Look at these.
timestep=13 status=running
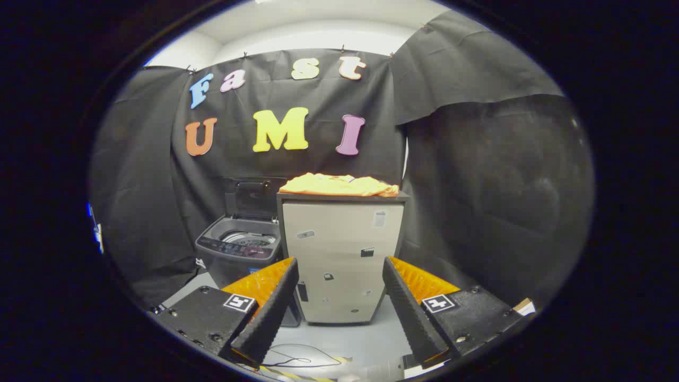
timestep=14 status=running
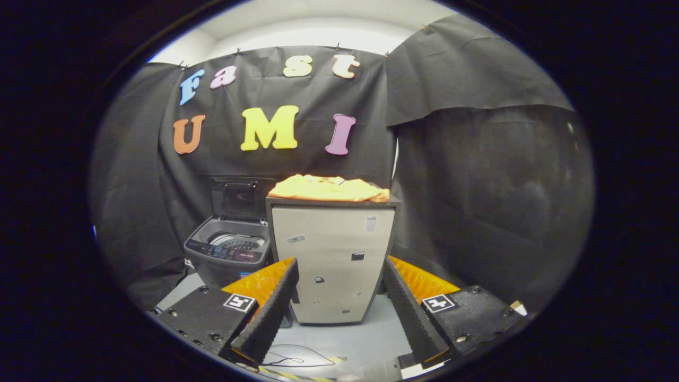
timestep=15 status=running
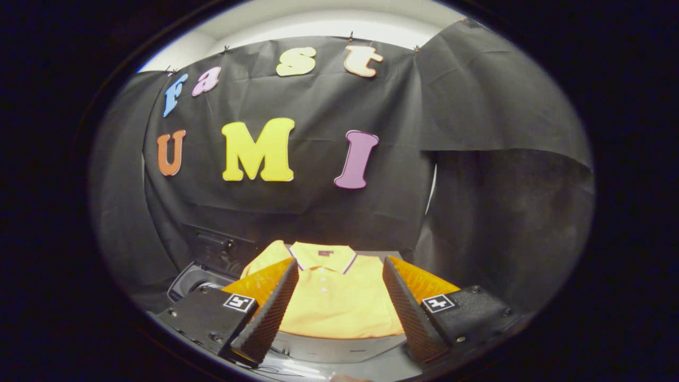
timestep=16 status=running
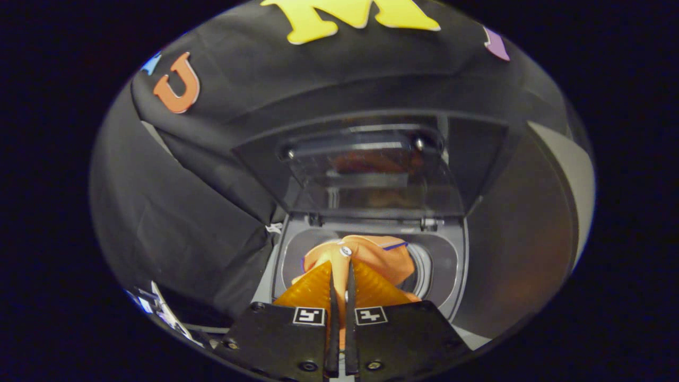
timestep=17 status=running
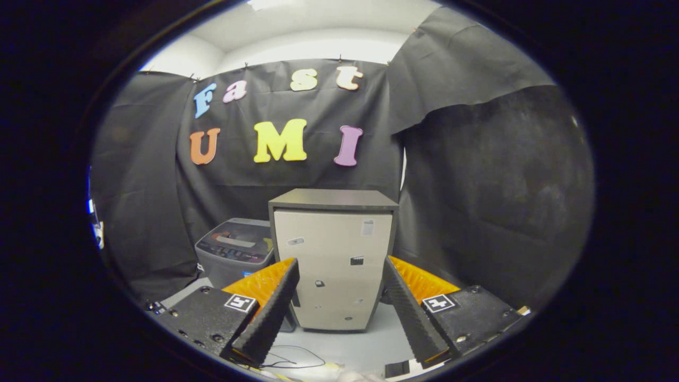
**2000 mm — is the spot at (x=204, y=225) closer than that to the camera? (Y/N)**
Y.

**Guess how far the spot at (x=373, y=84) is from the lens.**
987 mm.

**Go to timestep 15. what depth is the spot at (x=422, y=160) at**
724 mm.

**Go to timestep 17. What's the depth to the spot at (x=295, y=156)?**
1021 mm.

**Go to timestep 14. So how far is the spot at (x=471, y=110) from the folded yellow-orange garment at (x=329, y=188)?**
723 mm.

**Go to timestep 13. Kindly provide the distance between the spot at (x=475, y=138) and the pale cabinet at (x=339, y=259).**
786 mm.

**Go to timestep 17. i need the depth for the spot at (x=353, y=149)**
1080 mm.

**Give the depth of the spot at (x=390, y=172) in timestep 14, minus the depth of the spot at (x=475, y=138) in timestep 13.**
583 mm.

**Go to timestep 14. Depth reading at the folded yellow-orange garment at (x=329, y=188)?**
559 mm.

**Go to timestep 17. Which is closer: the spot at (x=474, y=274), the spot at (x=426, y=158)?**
The spot at (x=474, y=274).

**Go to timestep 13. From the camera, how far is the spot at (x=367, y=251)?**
542 mm.

